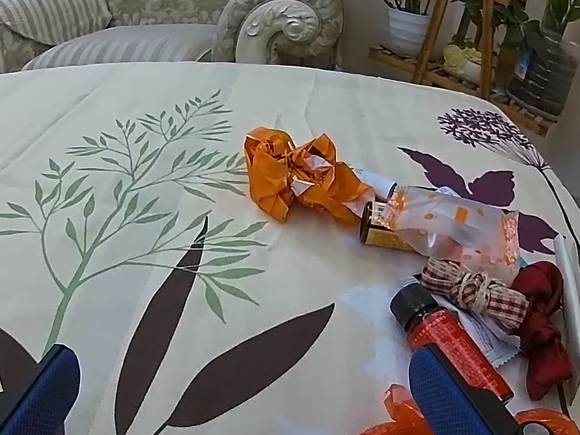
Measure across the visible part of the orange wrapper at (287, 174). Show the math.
Physical size: about 6.4 cm
Edge pixels: (248, 174), (356, 176)
Size in the image = sqrt((356 - 248)^2 + (176 - 174)^2) = 108 px
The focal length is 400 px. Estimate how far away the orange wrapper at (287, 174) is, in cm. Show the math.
Depth = focal length * physical size / size in the image = 400 * 6.4 / 108 = 23.7 cm
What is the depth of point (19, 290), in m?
0.189
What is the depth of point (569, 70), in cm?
67.8
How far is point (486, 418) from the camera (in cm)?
7.2
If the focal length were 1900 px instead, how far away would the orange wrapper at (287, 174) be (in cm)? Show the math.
Depth = focal length * physical size / size in the image = 1900 * 6.4 / 108 = 112.6 cm
